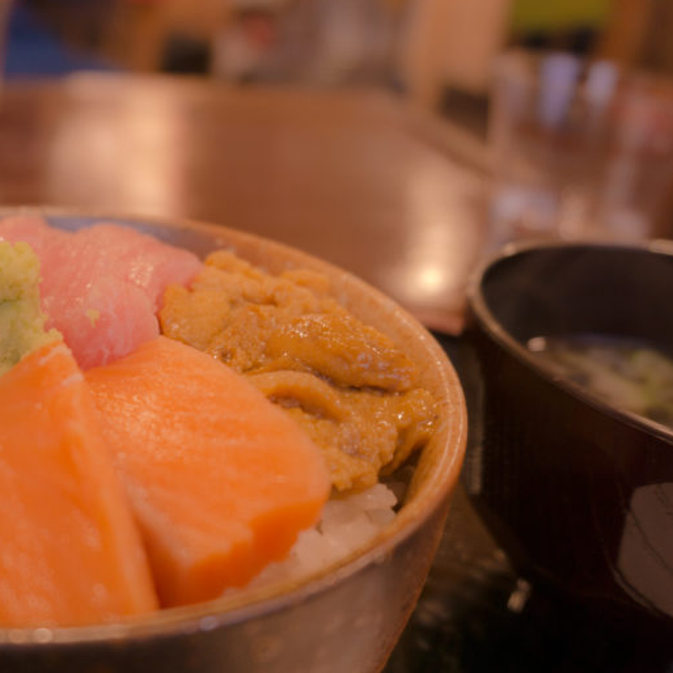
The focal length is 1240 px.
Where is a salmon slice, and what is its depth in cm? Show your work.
Position in the image: (34, 506)
Endpoints: (16, 365), (53, 623)
Size in pixels = sqrt((53 - 16)^2 + (623 - 365)^2) = 261 px
Physical size ≈ 3.6 cm
Distance from the camera = focal length * physical size / size in pixels = 1240 * 3.6 / 261 = 17.1 cm
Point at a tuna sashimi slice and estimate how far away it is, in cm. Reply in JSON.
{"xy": [72, 274], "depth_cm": 21.0}
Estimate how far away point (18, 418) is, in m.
0.175
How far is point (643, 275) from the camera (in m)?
0.285
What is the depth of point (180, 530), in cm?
17.3
